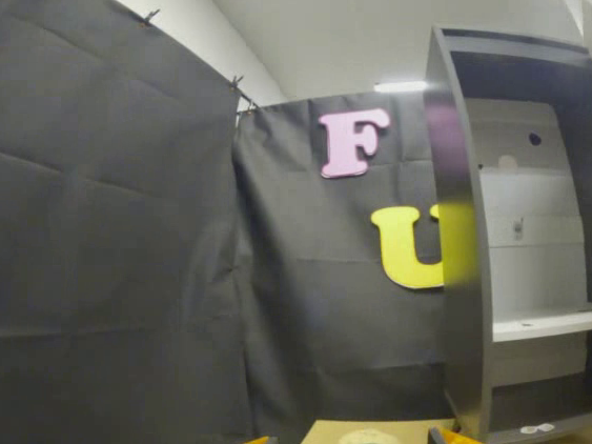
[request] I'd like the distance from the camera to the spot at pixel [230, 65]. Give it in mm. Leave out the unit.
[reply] 2267
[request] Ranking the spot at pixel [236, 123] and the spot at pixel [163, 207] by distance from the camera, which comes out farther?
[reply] spot at pixel [236, 123]
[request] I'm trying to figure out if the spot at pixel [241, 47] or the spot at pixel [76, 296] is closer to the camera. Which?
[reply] spot at pixel [76, 296]
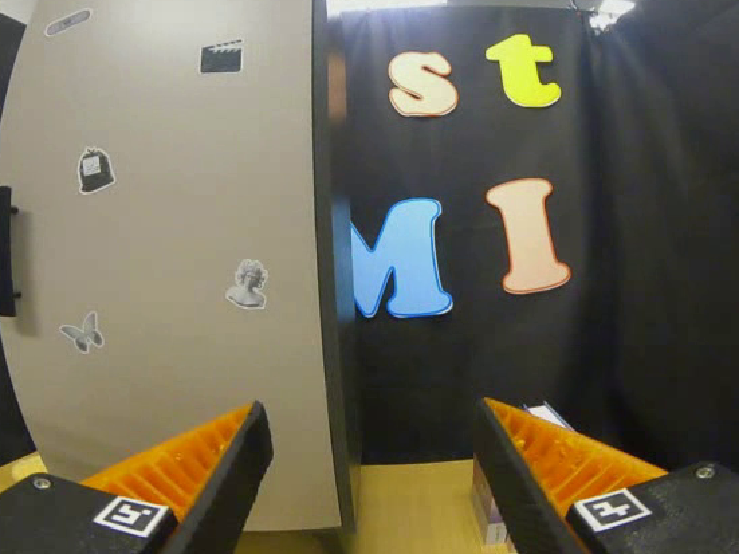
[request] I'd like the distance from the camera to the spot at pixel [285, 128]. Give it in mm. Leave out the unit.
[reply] 385
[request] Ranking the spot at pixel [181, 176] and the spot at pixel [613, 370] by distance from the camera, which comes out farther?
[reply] spot at pixel [613, 370]
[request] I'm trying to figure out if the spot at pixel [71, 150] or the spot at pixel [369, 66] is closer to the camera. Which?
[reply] spot at pixel [71, 150]
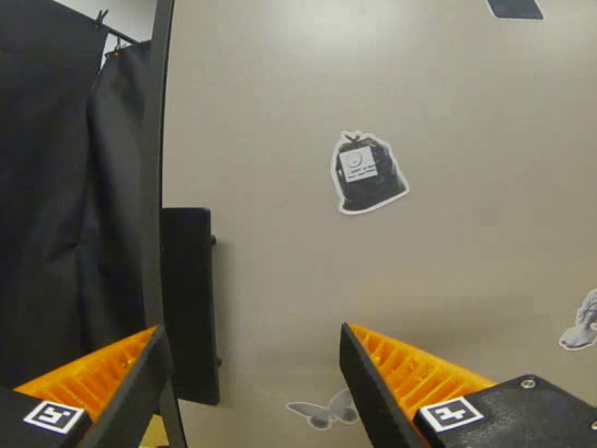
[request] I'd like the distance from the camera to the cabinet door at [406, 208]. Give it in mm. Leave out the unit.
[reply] 199
